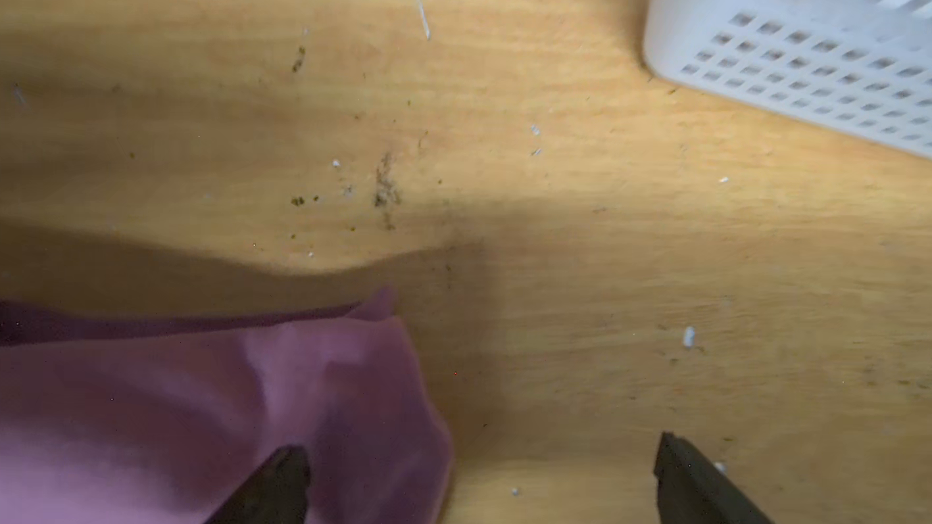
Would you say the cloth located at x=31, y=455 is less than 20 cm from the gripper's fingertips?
Yes.
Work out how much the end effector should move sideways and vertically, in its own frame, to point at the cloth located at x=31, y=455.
Left by 12.8 cm; down by 2.8 cm.
